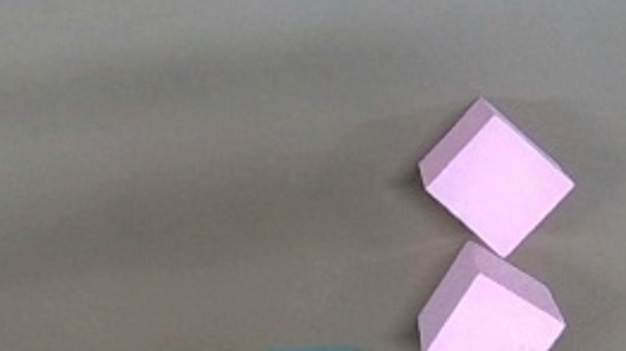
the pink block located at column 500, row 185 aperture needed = 70 millimeters.
